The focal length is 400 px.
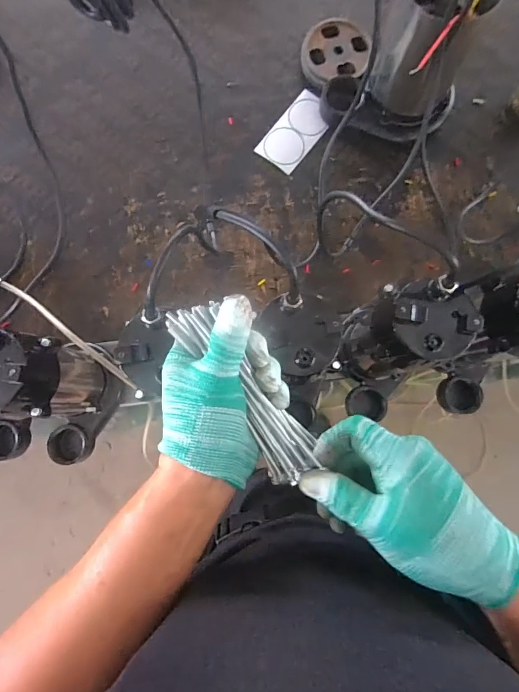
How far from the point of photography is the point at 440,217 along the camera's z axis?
25.10 inches

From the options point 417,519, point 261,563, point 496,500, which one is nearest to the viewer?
point 417,519

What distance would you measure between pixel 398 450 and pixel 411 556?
65 mm

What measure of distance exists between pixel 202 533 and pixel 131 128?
64.0 centimetres

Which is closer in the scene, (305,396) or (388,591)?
(388,591)

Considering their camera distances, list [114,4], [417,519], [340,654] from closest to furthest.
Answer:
1. [340,654]
2. [417,519]
3. [114,4]

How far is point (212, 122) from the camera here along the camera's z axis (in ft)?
2.12

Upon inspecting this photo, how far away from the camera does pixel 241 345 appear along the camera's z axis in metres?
0.28

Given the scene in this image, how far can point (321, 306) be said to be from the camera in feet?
2.06

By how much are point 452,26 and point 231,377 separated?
0.48m

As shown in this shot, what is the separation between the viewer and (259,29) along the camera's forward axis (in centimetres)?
68.0

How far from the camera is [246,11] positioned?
0.69 meters

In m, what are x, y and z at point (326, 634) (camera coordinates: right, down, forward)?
(0.040, 0.172, 0.236)

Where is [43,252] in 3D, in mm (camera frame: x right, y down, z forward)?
(-349, -151, 639)

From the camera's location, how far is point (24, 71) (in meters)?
0.65

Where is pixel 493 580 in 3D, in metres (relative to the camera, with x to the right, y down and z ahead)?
(0.142, 0.142, 0.240)

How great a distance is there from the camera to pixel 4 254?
0.62m

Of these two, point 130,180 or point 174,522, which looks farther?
point 130,180

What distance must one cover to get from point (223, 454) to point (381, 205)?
1.757 ft

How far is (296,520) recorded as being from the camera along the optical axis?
375 mm

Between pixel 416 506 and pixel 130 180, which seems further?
pixel 130 180

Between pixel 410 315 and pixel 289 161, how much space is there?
395 millimetres

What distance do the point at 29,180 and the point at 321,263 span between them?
502mm
